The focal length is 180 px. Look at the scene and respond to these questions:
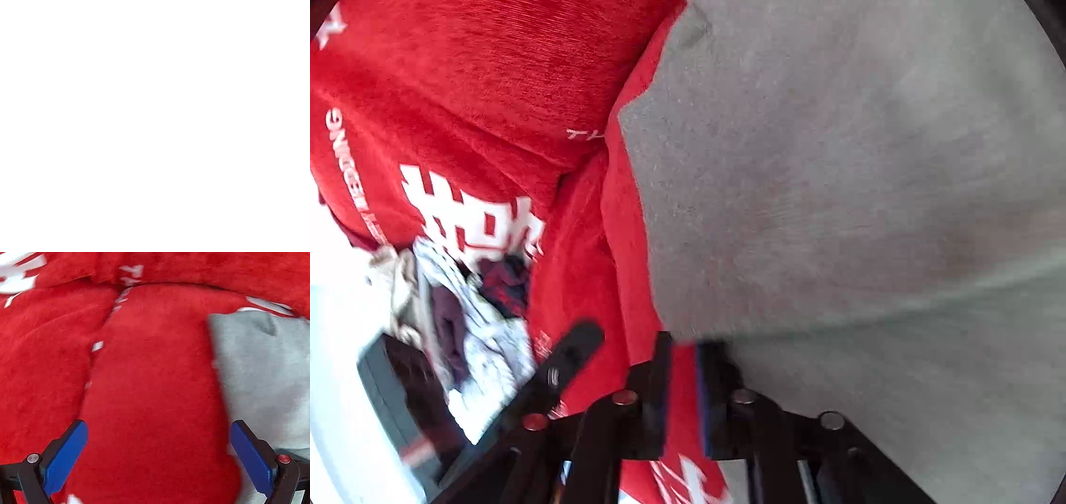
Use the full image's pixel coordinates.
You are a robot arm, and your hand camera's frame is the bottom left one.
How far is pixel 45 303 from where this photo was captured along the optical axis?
0.720ft

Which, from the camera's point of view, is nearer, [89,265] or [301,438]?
[301,438]

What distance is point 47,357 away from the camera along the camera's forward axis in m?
0.202

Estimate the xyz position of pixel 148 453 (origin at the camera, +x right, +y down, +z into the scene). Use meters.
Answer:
(-0.007, 0.078, 0.170)

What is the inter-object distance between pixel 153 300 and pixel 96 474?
24.8 centimetres

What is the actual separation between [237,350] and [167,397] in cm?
9.9

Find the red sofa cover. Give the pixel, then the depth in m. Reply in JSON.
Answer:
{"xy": [151, 390], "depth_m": 0.196}

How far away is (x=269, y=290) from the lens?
190 mm

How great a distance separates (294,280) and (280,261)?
0.039 m

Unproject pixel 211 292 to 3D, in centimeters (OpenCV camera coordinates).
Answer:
(8.9, -13.4, 24.4)

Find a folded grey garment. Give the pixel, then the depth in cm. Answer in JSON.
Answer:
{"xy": [286, 381], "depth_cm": 18.0}

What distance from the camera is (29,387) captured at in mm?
185

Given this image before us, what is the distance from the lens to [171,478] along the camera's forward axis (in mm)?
158

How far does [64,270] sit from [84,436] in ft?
0.758

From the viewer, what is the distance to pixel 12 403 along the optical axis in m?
0.173

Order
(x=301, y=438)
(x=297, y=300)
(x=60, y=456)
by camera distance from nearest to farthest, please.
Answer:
(x=60, y=456)
(x=301, y=438)
(x=297, y=300)

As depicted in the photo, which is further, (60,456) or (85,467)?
(85,467)

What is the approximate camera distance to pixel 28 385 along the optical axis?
18.5cm

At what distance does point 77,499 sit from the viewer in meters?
0.157
